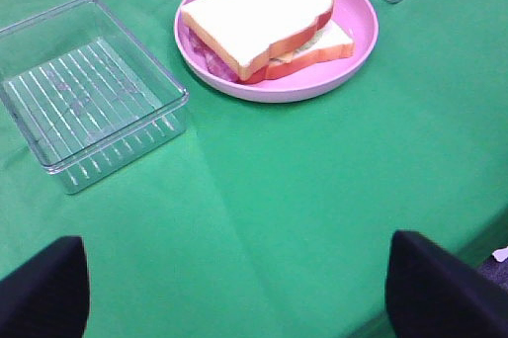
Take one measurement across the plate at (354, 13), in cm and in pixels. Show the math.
True span ≈ 20.9 cm
Edges: (174, 31), (378, 31)
Span in the image = 378 - 174 = 204 px
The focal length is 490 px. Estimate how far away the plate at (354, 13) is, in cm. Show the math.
Depth = focal length * true span / span in the image = 490 * 20.9 / 204 = 50.2 cm
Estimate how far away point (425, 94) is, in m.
0.482
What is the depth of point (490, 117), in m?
0.463
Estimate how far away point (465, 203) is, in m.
0.407
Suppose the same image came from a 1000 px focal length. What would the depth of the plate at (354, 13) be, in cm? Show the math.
Depth = focal length * true span / span in the image = 1000 * 20.9 / 204 = 102.5 cm
